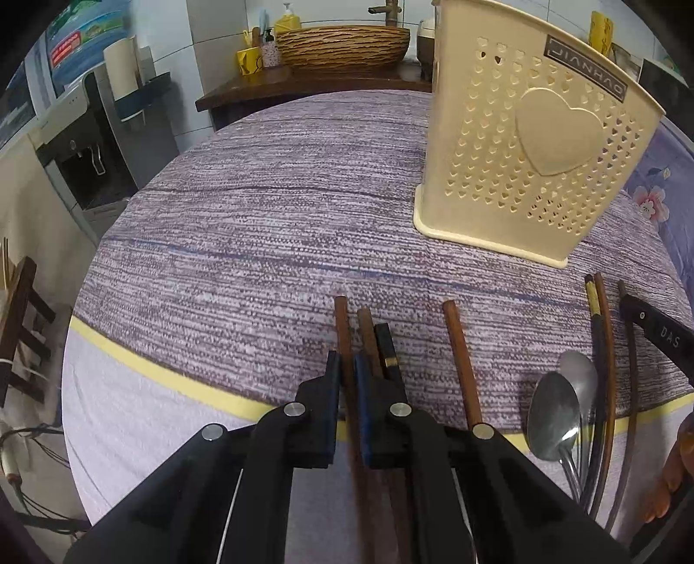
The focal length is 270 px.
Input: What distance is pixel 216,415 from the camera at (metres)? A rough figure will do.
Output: 0.11 meters
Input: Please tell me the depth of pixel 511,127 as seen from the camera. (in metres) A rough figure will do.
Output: 0.09 meters
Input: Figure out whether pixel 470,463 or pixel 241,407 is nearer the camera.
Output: pixel 470,463
